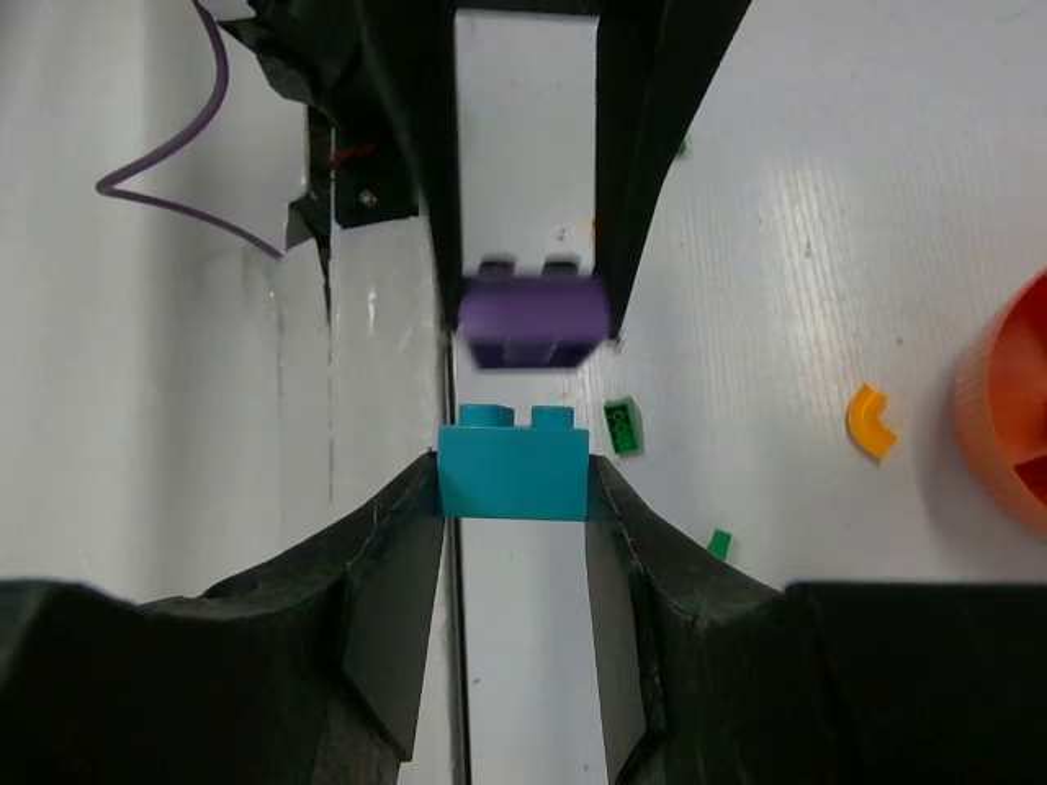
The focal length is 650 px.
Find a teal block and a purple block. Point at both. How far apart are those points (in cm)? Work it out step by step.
Teal block: pixel (512, 466), depth ≈ 13.1 cm
Purple block: pixel (532, 322), depth ≈ 13.5 cm
Offset across the image ≈ 3.0 cm
Depth offset = 13.5 - 13.1 = 0.4 cm
Straight-line distance = √(offset across the image² + depth offset²) = √(3.0² + 0.4²) = 3.0 cm
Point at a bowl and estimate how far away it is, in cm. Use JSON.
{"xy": [1015, 426], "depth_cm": 33.0}
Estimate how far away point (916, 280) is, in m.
0.374
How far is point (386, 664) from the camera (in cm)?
9.3
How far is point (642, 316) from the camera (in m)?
0.423
